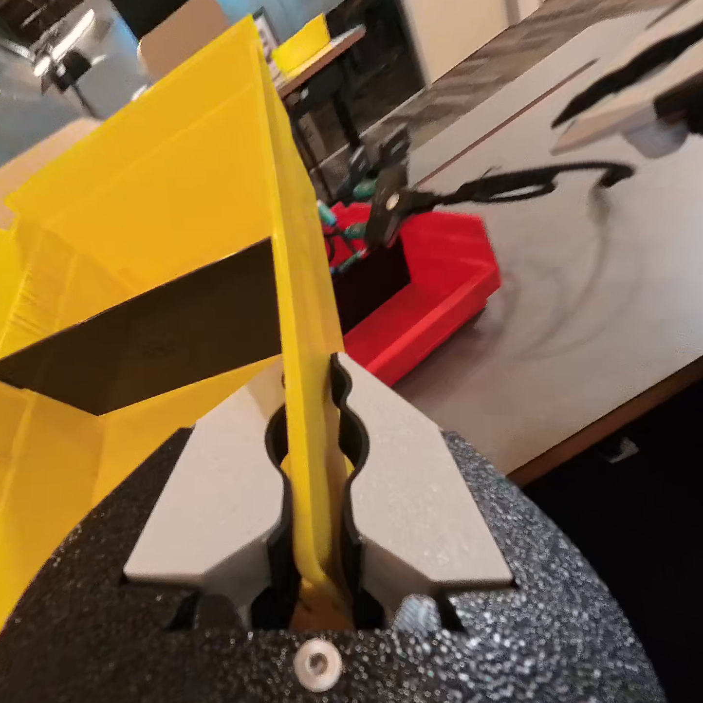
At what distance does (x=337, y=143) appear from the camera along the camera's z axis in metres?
4.144

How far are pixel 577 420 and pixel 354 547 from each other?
0.317 m

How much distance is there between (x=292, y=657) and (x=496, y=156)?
0.820 metres

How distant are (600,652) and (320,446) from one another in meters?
0.071

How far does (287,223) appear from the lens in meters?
0.146

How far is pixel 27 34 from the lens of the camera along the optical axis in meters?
3.042

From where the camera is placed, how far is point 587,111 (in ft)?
1.028

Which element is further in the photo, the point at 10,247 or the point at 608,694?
the point at 10,247

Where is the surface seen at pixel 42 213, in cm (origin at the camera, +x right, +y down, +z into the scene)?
(-22.3, -9.7, 27.1)

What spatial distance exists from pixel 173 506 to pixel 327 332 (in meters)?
0.103

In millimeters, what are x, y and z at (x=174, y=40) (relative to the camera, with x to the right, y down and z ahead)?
(-669, -1135, 1522)

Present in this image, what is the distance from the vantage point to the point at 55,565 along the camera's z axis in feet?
0.186

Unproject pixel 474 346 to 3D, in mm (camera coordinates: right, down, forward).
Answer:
(127, -1, 436)

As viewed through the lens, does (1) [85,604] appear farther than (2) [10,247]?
No

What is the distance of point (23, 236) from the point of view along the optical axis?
0.855ft

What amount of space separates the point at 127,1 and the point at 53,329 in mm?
1699

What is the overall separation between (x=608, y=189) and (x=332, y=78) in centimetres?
166.1

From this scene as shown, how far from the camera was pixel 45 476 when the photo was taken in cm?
20.8

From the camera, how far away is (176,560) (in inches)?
2.34

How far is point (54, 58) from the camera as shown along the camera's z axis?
4.465 ft
